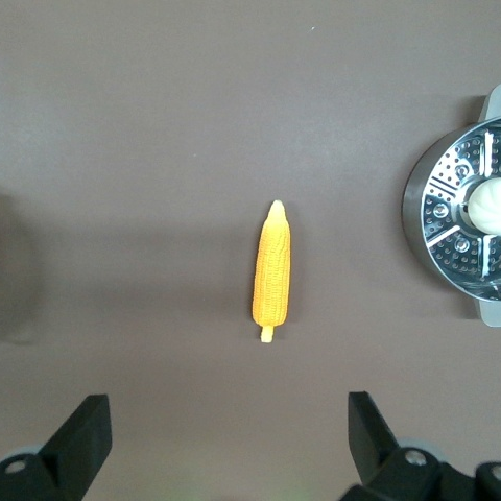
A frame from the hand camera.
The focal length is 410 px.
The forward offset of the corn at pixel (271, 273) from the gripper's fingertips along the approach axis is 15.9 inches.
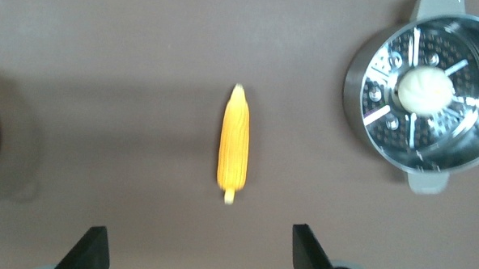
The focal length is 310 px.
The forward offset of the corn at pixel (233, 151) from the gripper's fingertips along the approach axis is 14.2 inches.
